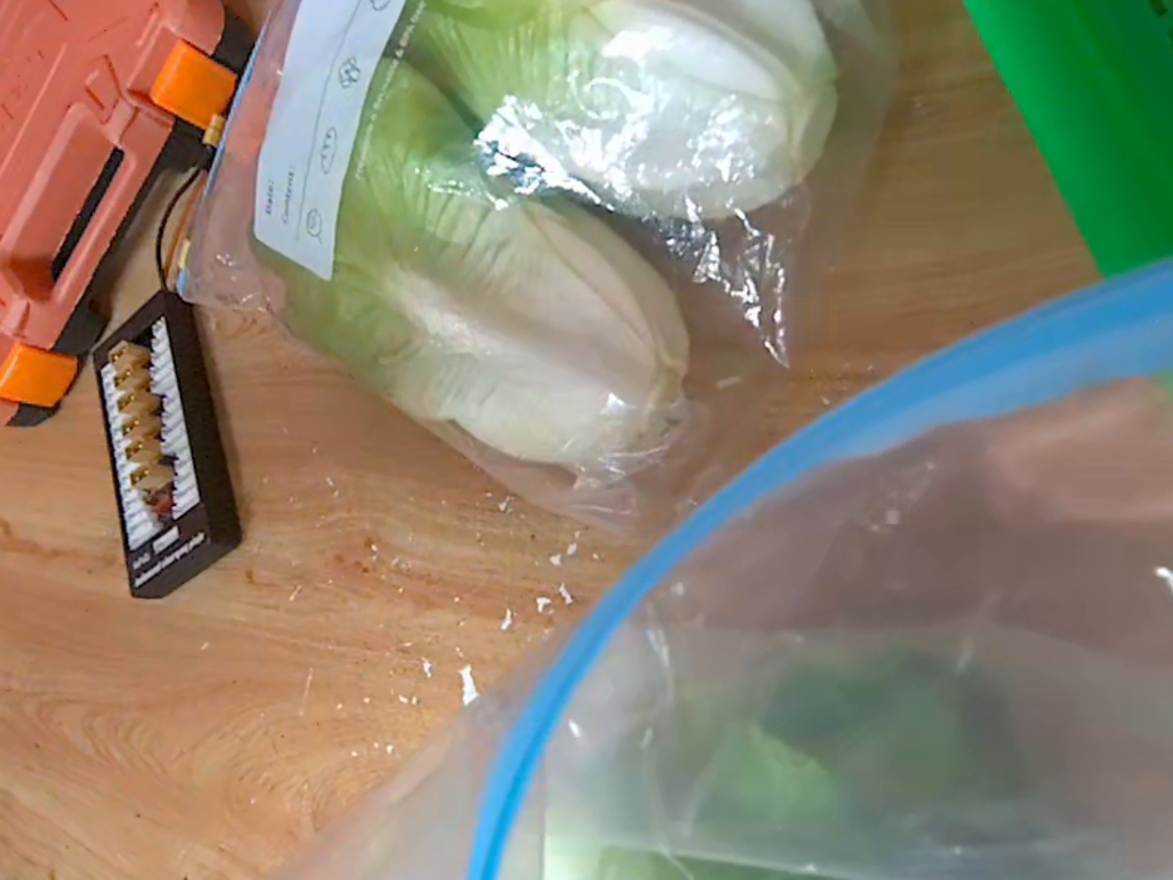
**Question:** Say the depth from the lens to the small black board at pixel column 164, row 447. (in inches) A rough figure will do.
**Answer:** approximately 21 in

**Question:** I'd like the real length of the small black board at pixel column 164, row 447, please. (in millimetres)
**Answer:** approximately 145 mm

